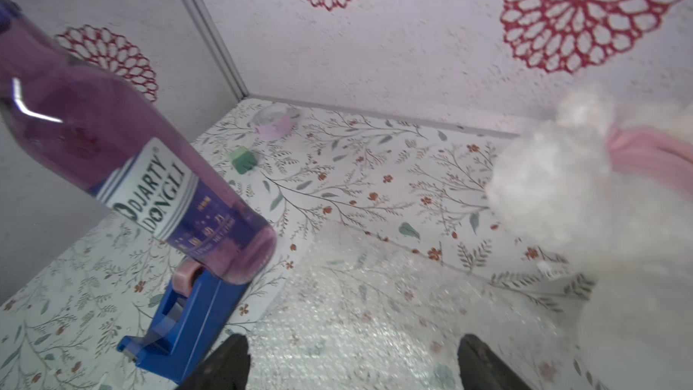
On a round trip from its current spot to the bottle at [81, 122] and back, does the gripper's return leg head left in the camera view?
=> no
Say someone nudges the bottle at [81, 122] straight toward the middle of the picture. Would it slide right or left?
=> right
